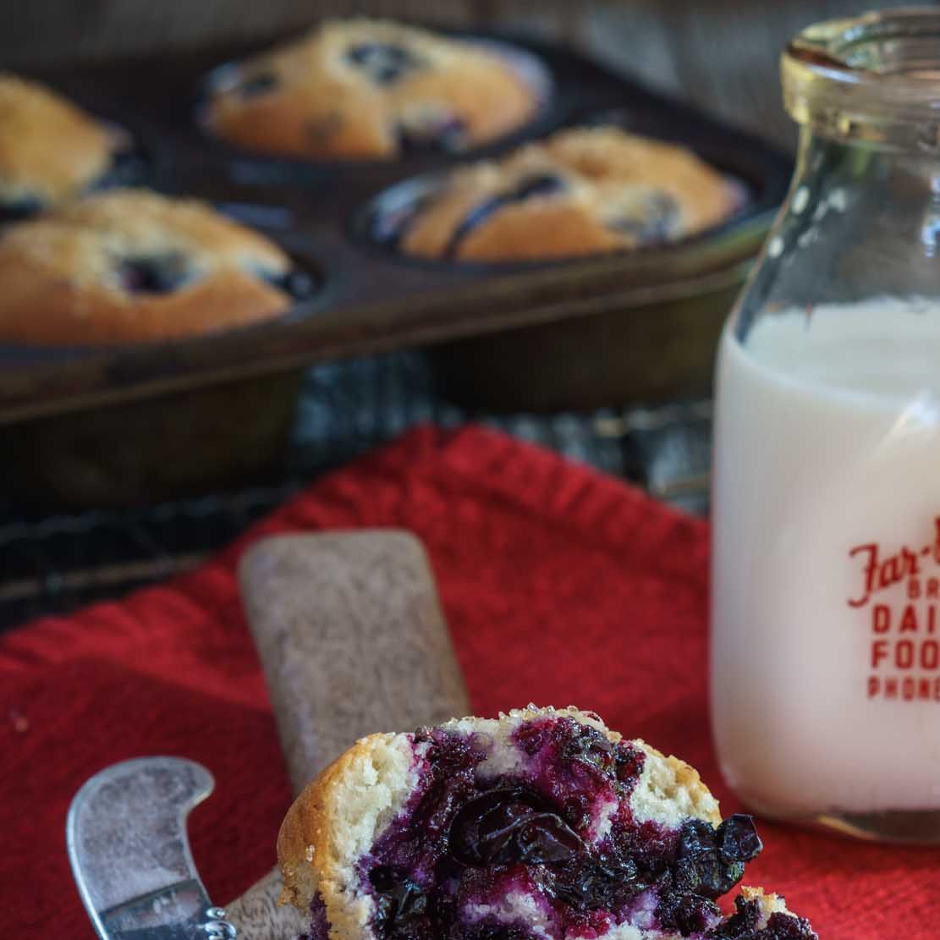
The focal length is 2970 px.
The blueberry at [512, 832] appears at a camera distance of 41.9 centimetres.
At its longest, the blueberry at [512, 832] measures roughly 1.9 centimetres.
